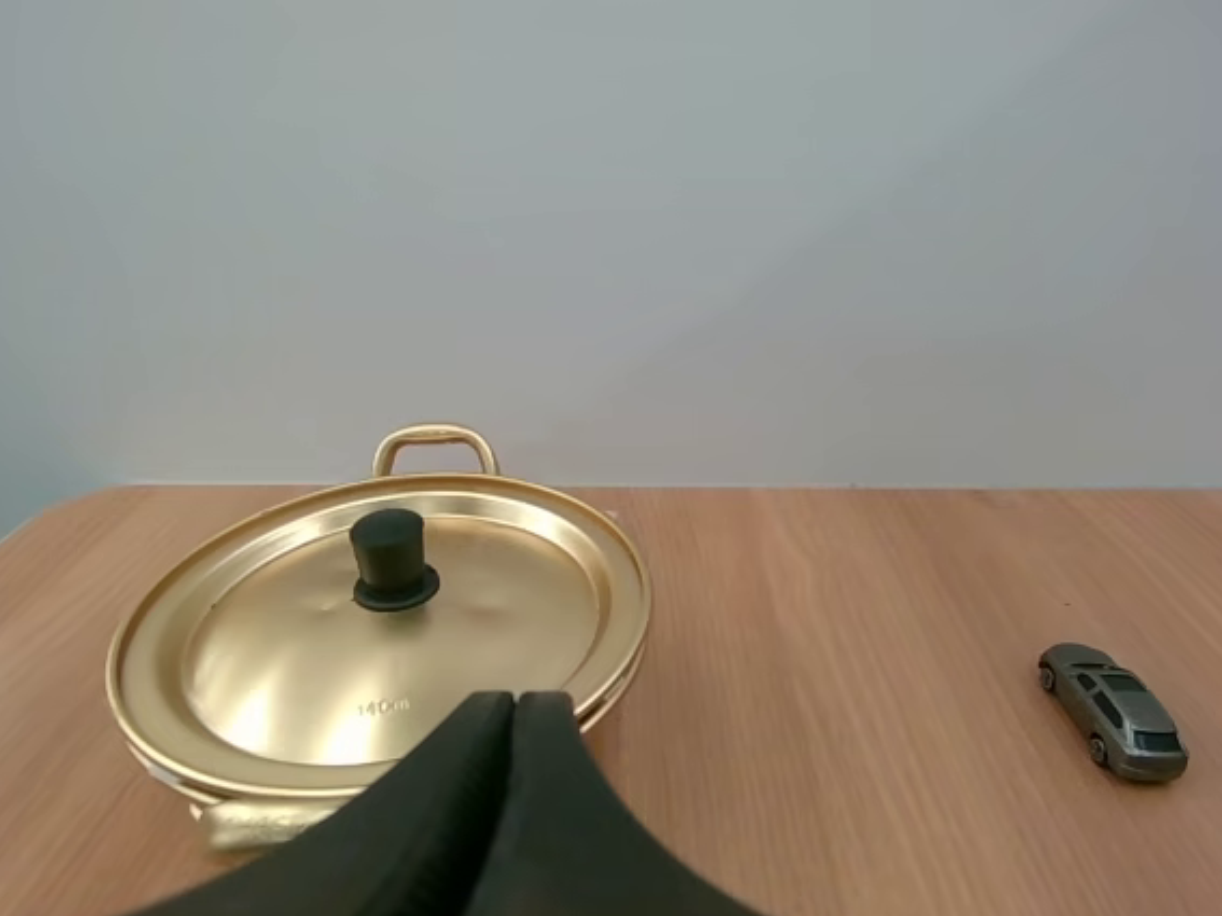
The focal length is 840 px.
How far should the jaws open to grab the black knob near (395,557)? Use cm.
Roughly 2.0 centimetres
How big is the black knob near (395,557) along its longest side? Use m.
Roughly 0.032 metres
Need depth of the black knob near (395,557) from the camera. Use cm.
Roughly 25.6 centimetres
